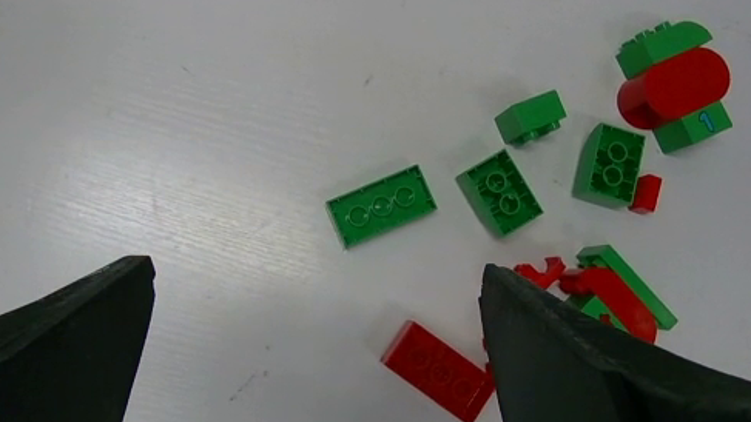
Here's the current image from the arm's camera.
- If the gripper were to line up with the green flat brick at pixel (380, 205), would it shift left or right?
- right
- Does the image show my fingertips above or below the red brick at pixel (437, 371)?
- above
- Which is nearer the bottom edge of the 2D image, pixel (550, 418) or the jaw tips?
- pixel (550, 418)
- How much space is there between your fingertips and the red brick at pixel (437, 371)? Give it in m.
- 0.236 m
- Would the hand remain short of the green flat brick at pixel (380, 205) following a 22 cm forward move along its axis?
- no
